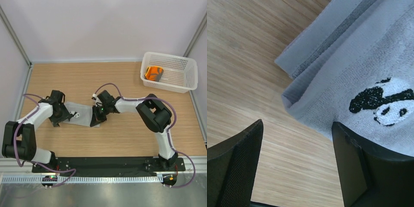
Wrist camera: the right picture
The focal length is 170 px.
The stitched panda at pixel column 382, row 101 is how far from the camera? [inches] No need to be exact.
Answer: About 6in
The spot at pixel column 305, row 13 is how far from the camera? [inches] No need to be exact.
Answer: About 5in
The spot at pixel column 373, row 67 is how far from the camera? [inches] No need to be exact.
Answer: About 5in
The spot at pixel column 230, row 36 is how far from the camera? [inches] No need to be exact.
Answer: About 5in
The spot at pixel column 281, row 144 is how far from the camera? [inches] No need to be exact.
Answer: About 7in
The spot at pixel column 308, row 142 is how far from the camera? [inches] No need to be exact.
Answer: About 8in
